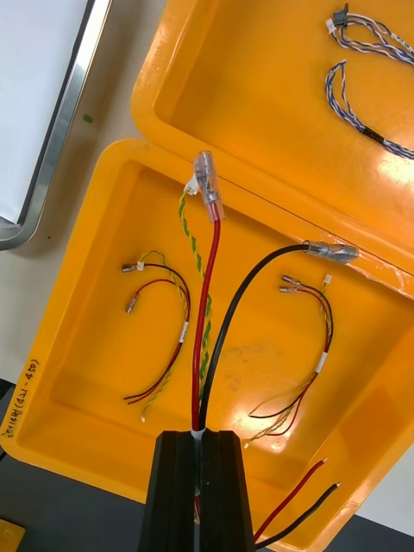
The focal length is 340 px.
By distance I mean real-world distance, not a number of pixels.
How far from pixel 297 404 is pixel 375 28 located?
13.68 inches

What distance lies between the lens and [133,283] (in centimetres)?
32.5

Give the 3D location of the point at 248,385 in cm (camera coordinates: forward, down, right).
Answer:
(36.1, 11.7, 5.2)

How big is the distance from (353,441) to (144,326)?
0.245 meters

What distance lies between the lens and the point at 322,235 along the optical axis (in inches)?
9.65

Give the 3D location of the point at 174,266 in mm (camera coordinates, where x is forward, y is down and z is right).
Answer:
(320, -8, -24)

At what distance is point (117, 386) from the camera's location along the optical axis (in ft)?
1.189

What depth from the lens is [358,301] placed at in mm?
330

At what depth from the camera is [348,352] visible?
34.8 cm

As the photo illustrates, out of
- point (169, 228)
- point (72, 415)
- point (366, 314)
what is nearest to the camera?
point (169, 228)

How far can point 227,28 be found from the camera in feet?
0.849

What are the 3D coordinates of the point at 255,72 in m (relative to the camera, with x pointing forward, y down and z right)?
(0.268, -0.161, 0.044)

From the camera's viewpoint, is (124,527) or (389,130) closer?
(389,130)

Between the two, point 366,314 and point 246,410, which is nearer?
point 366,314

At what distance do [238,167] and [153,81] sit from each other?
0.076 metres

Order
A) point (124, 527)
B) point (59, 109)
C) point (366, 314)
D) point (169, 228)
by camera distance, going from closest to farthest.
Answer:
1. point (59, 109)
2. point (169, 228)
3. point (366, 314)
4. point (124, 527)

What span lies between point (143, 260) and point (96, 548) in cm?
180.0

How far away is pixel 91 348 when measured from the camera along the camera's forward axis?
1.141 feet

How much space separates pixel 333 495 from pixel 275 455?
7.0cm

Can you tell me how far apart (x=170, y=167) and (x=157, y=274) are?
118 millimetres

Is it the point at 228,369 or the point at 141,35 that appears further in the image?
the point at 228,369

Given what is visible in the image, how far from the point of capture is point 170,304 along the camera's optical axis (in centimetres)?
33.2

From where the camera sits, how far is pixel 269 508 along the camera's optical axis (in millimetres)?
375
